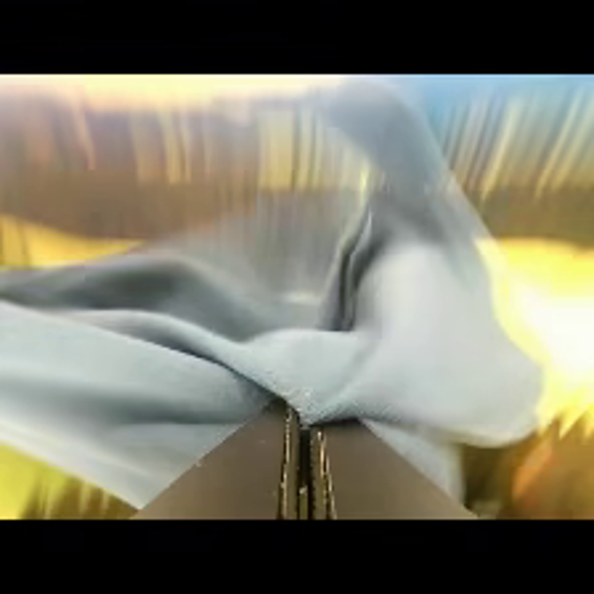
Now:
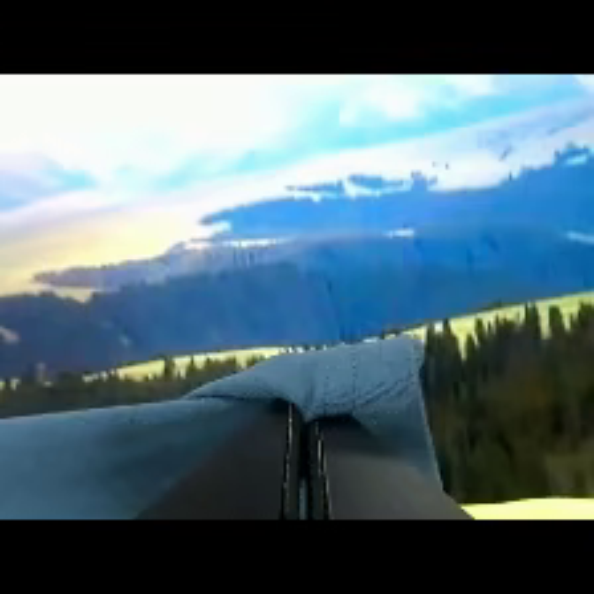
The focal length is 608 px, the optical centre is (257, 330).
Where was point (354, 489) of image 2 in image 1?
on the gripper
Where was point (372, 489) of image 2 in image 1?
on the gripper
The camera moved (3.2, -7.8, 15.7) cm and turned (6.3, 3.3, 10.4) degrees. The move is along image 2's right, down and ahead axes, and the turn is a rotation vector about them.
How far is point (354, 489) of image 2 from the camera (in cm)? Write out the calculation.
In image 1: it moves with the camera, so can't triangulate
Depth: about 11.5 cm
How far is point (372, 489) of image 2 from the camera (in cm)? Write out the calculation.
In image 1: it moves with the camera, so can't triangulate
Depth: about 11.3 cm
